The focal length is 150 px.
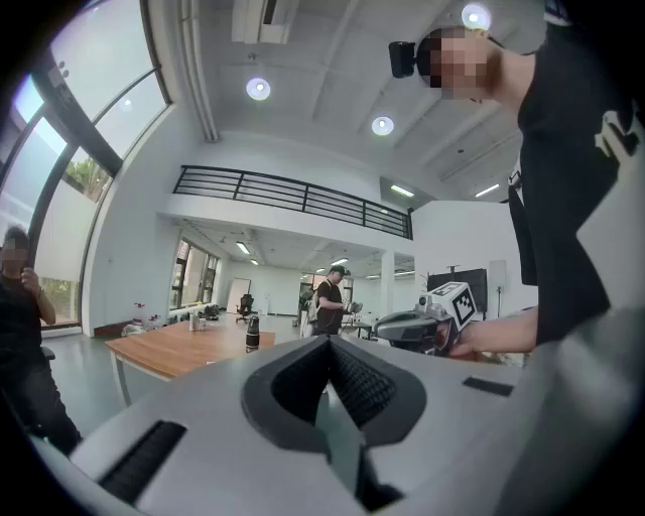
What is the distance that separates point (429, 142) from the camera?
351.0 centimetres

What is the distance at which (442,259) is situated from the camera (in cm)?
285.2

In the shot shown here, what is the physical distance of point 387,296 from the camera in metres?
3.396

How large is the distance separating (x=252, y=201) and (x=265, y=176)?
685 millimetres

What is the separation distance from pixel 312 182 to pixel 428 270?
3.527 metres

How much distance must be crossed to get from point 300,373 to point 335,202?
384.1 cm

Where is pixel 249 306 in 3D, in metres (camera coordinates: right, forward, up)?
(-2.853, 5.230, -1.777)

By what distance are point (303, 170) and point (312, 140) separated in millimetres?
1025

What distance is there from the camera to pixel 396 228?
158.43 inches

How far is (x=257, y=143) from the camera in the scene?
10.999ft

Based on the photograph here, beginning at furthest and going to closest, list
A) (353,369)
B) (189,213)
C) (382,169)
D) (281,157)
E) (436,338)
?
(382,169) → (281,157) → (189,213) → (436,338) → (353,369)

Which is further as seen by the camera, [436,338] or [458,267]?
[458,267]

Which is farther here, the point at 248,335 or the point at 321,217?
the point at 321,217

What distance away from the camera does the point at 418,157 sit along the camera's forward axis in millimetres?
4212

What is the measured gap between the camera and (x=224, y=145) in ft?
10.098

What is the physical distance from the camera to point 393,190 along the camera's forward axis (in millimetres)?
4856

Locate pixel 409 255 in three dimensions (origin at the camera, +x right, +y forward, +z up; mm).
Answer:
(2272, 3825, 110)
